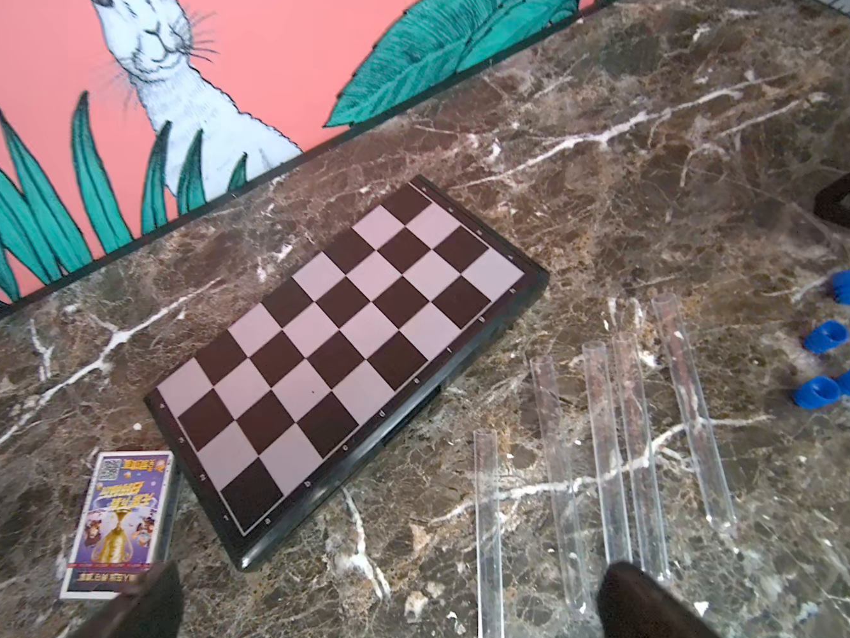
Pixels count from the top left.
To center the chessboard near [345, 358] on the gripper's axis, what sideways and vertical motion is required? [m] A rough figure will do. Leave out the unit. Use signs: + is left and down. [0.03, 0.06]
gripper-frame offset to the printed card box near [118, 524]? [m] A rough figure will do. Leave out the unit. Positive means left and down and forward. [0.18, 0.15, 0.14]
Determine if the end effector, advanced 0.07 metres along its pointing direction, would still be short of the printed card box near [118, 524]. yes
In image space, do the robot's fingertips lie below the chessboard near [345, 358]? yes
